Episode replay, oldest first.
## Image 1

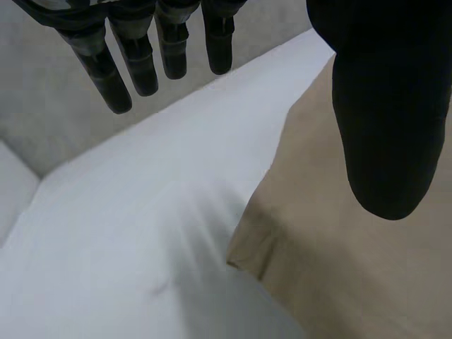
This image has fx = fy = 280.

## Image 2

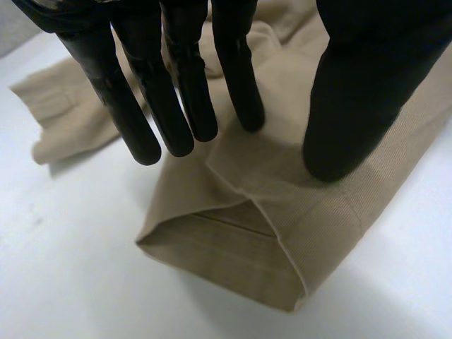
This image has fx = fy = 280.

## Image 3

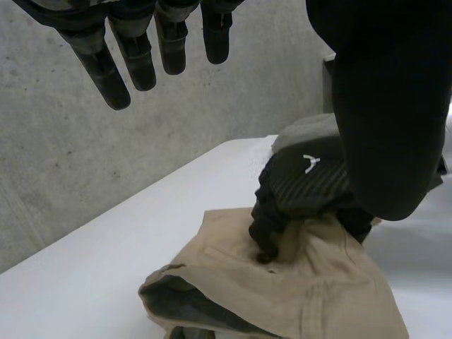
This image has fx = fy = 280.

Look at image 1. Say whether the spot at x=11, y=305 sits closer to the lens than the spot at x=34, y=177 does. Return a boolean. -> True
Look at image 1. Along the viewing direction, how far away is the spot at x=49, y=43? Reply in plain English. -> Somewhere near 60.8 centimetres.
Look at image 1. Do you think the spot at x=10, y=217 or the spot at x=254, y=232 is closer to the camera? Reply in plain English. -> The spot at x=254, y=232.
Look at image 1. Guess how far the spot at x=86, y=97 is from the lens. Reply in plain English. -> 67.6 centimetres.
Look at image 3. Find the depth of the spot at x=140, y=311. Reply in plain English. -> It's 32.9 centimetres away.
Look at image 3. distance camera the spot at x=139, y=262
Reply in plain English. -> Close to 42.6 centimetres.
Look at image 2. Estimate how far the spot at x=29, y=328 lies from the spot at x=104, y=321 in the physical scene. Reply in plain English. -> ~4.8 centimetres
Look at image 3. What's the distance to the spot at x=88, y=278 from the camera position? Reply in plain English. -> Close to 42.9 centimetres.
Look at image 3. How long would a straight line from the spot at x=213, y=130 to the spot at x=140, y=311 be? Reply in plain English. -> It comes to 71.8 centimetres.
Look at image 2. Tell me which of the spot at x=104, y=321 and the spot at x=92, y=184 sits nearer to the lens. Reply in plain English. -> I'd say the spot at x=104, y=321.
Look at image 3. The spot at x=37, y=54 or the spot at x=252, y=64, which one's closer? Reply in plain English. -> It's the spot at x=37, y=54.
